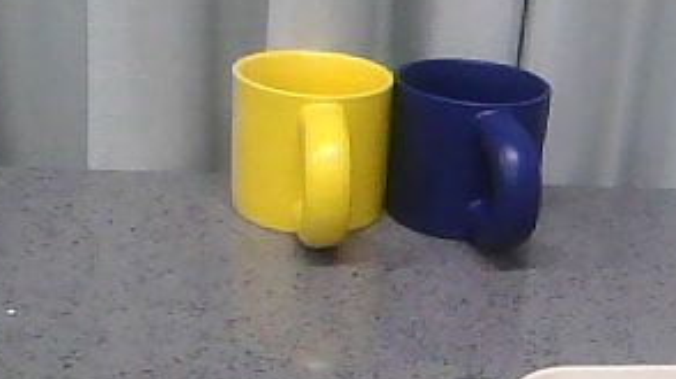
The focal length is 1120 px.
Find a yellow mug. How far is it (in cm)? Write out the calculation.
Pixel: (309, 159)
Edges: (233, 149), (385, 149)
Apparent span = 385 − 233 = 152 px
Actual span ≈ 8.3 cm
Distance = focal length × actual span / apparent span = 1120 × 8.3 / 152 = 61.2 cm
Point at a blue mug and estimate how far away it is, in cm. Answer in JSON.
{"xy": [467, 141], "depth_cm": 59.4}
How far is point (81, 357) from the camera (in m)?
0.480
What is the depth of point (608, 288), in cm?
58.8
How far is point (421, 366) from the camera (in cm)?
49.8
